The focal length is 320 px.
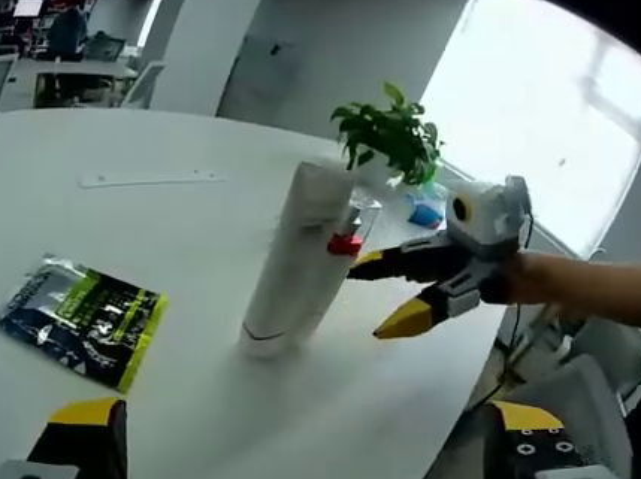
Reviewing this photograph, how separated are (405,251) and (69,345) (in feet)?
1.08

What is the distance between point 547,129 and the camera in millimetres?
1791

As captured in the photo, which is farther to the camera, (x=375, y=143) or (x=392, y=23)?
(x=392, y=23)

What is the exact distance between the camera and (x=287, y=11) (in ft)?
9.42

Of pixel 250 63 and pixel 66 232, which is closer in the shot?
pixel 66 232

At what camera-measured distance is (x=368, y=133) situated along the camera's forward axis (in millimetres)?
986

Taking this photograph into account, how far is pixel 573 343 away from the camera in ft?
3.77

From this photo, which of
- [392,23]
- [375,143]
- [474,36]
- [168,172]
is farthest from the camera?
[392,23]

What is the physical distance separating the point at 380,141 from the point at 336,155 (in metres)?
0.39

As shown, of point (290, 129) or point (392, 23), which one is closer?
point (392, 23)

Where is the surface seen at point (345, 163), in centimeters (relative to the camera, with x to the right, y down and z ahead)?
(10.4, -31.1, 126.5)

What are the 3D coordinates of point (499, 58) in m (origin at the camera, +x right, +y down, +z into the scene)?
(1.405, -1.444, 1.891)

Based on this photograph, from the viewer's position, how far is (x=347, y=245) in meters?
0.26

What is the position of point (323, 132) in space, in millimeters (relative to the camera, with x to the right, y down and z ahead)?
(34, -1026, 2896)

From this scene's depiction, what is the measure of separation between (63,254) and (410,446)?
16.46 inches

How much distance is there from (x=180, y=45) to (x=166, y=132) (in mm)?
2191

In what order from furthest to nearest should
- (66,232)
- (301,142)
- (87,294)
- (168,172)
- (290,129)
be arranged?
(290,129)
(301,142)
(168,172)
(66,232)
(87,294)

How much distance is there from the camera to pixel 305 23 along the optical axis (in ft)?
9.12

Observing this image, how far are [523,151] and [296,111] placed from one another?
7.020 feet

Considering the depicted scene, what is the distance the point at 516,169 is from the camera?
2002mm

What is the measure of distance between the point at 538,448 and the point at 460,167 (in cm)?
251.0

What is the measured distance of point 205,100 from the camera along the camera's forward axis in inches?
109.17

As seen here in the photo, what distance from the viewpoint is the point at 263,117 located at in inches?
128.21
